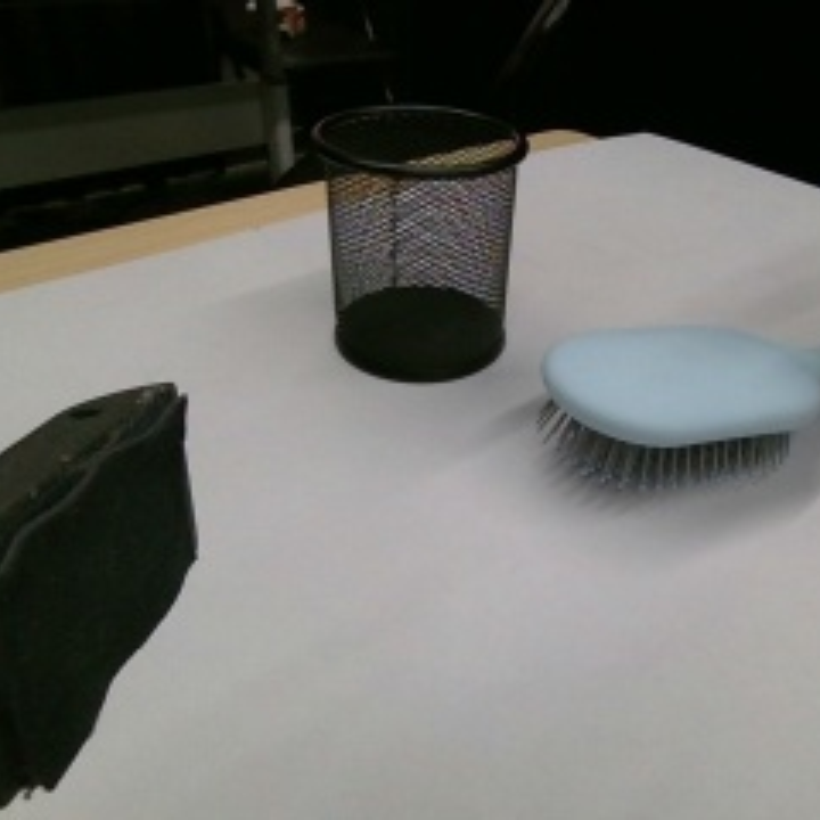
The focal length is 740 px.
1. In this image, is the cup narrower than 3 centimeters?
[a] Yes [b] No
b
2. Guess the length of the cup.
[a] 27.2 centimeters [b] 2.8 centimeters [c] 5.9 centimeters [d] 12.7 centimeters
d
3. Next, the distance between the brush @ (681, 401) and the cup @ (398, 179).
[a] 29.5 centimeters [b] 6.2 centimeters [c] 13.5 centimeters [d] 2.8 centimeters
c
